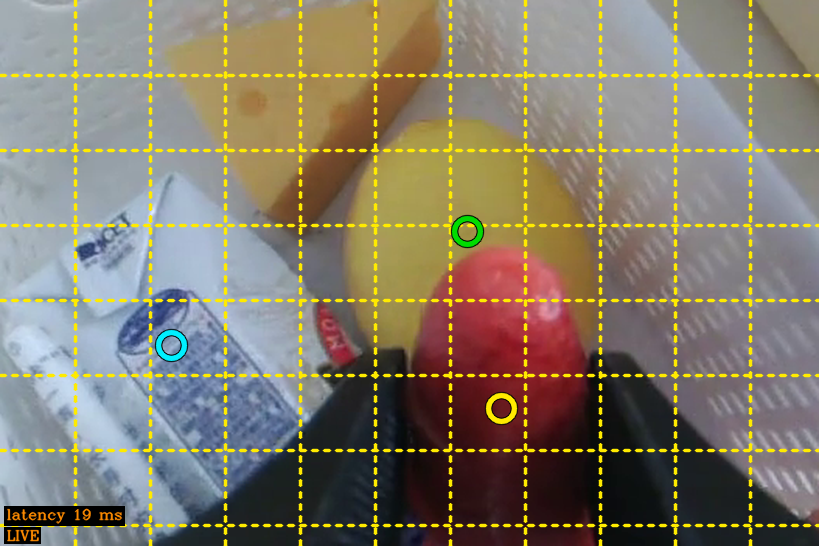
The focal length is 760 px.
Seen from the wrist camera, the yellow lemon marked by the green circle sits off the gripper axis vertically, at 0.012 m up.
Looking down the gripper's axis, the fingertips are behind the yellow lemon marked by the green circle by 0.043 m.
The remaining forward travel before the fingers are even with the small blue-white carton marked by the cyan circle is 0.029 m.
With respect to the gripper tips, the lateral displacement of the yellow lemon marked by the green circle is 0.007 m left.
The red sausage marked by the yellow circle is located 0.025 m from the end effector's fingertips.
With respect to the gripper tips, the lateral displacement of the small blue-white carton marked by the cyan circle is 0.064 m left.
